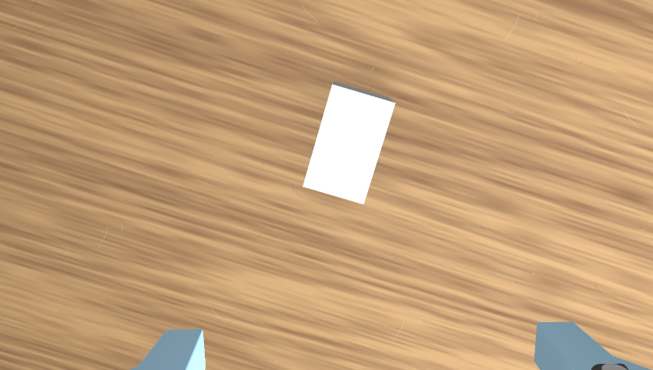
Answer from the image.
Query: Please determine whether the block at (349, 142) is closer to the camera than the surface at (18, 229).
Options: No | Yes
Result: Yes
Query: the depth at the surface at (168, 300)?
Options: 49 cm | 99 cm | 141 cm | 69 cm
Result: 49 cm
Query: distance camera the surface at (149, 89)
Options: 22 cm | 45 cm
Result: 45 cm
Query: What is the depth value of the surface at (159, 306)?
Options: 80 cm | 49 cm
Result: 49 cm
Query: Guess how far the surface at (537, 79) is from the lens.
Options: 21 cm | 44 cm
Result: 44 cm
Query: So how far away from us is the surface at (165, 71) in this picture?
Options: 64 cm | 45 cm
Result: 45 cm
